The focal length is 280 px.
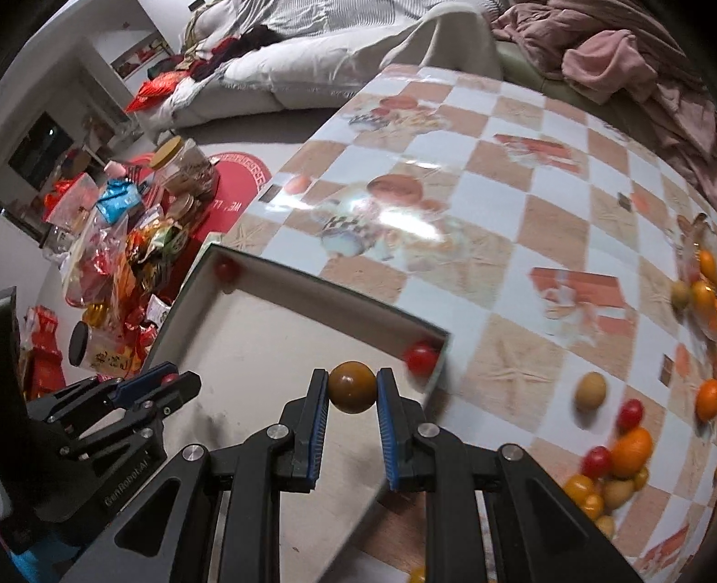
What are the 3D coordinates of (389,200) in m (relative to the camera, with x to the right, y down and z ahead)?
(0.028, -0.082, 0.241)

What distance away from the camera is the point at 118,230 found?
502mm

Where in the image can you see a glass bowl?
[704,279]

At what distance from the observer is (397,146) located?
0.273 meters

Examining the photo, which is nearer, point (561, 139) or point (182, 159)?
point (561, 139)

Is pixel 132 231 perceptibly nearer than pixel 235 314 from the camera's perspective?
No

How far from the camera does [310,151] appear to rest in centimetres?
30.1

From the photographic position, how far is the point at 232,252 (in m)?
0.215

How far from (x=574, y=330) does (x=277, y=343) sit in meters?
0.225

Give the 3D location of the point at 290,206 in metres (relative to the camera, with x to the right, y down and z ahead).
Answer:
(-0.068, -0.086, 0.267)

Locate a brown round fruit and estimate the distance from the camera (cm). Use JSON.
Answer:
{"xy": [352, 387], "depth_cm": 10.3}

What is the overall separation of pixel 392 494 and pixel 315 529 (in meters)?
0.060

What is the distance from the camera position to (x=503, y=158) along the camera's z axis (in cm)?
23.7

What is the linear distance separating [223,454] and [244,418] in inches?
5.33

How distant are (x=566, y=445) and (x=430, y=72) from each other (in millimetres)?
498

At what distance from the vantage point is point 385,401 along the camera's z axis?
0.090 metres

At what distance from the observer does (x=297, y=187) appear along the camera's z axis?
277 millimetres

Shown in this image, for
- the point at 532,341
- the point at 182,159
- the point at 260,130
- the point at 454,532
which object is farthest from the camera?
the point at 260,130

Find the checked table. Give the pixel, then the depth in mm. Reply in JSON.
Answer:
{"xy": [494, 188], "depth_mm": 223}

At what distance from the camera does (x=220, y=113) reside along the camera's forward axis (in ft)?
4.530
